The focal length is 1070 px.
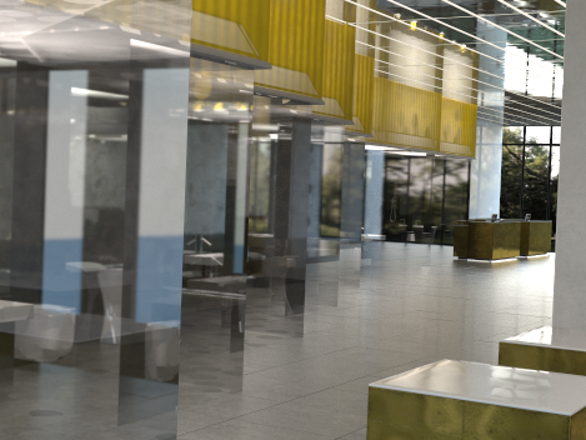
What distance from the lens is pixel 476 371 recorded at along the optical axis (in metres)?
8.08

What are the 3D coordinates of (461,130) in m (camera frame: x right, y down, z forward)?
(6.01, -3.27, 40.36)

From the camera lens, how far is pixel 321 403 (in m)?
12.4

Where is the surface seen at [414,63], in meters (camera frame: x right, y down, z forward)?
(3.10, -4.13, 28.88)

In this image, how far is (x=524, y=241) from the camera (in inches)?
1845

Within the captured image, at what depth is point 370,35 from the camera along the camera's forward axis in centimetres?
2401

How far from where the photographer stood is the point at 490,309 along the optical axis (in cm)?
2417

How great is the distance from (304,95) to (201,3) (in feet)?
19.6

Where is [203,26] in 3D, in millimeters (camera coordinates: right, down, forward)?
(-973, -2073, 11421)

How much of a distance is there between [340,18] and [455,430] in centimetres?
1558

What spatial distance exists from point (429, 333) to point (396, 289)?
28.2 ft

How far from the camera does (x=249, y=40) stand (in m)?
12.3

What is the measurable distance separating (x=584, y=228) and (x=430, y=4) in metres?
8.35

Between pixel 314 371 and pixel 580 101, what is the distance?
4851mm

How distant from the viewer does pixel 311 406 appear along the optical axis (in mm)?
12194

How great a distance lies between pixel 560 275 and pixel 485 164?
38.6m

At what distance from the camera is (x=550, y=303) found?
86.6 feet

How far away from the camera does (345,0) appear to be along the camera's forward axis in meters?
19.7
